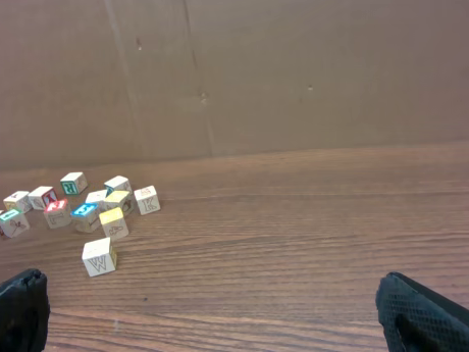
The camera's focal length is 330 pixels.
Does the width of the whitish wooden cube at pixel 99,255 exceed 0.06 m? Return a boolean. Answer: false
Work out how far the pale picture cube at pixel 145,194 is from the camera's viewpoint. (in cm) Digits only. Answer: 49.4
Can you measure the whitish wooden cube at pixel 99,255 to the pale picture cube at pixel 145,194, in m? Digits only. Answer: 0.133
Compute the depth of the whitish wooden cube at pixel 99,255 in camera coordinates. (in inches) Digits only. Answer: 14.9
